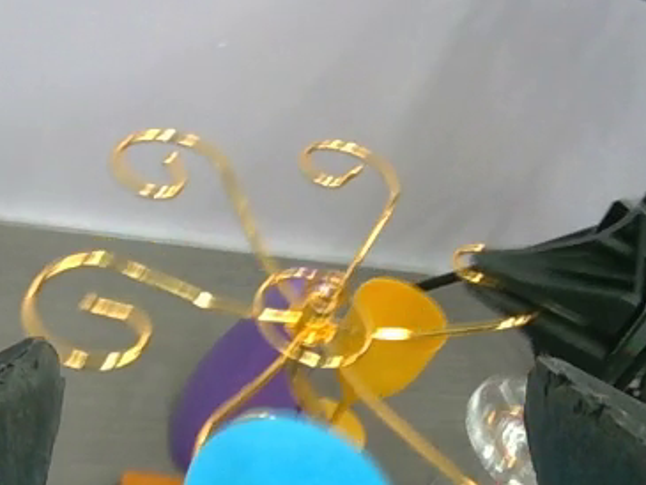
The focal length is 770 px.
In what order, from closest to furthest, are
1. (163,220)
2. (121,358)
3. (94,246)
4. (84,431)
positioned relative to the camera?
1. (84,431)
2. (121,358)
3. (94,246)
4. (163,220)

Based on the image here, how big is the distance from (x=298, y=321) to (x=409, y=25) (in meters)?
0.516

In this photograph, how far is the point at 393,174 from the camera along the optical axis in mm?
895

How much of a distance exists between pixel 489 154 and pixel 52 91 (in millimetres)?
500

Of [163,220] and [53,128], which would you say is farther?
[163,220]

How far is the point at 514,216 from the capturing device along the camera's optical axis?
1.012 metres

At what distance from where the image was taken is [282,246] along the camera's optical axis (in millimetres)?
935

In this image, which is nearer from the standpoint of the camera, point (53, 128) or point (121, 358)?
point (121, 358)

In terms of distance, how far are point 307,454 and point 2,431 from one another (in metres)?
0.158

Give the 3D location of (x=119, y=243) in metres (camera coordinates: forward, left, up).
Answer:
(0.830, 0.222, -0.001)

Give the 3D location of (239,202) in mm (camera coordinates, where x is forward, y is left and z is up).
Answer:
(831, 90, 42)

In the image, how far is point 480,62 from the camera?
835 mm

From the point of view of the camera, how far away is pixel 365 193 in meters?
0.918

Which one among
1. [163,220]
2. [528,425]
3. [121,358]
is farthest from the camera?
[163,220]

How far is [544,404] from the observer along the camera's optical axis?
13.7 centimetres

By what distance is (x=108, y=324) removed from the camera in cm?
73.1

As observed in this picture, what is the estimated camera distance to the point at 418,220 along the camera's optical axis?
0.972 metres

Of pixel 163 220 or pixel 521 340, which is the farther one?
pixel 521 340

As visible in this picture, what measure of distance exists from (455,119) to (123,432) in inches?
19.67

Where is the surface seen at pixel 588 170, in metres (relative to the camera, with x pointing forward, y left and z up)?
(0.984, -0.339, 0.091)

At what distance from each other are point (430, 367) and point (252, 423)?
0.616 m

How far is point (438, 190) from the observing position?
0.946 metres

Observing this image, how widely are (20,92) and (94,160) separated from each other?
102 mm
